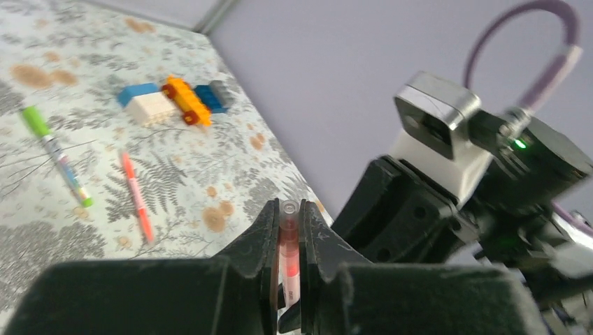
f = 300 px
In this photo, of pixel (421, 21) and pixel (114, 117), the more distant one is pixel (421, 21).
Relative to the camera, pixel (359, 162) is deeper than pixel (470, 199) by 55.8 centimeters.
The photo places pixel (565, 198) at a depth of 63.6 centimeters.
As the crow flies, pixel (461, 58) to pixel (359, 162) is 32.9 centimeters.
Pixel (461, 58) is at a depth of 65.1 centimeters.
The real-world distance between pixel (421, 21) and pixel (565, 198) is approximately 49.2 centimeters.
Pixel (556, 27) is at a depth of 57.6 centimeters.
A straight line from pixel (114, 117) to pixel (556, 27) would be 81.5 centimeters long.
